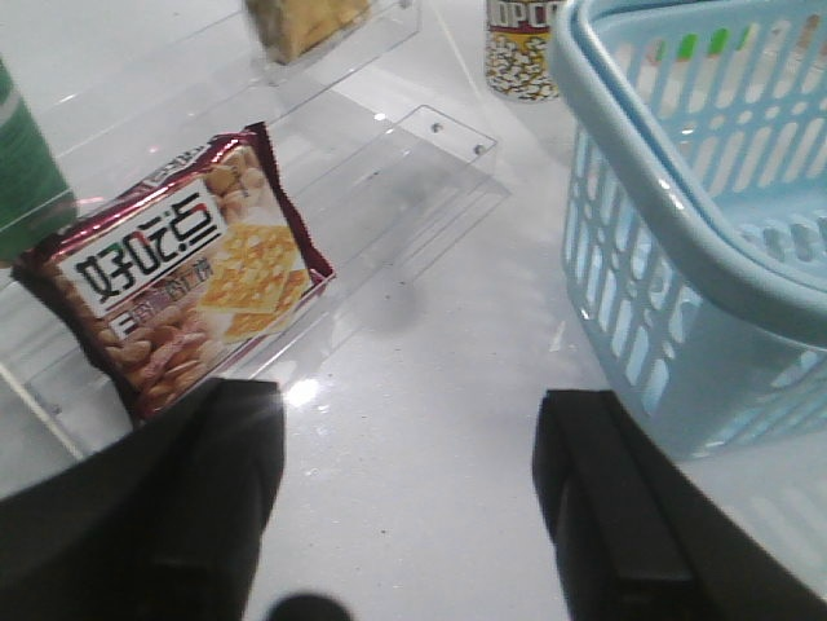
Q: Is the maroon-edged cracker packet at column 199, row 261 small enough across to fit a 0.2 meters opening? (Y/N)
A: Y
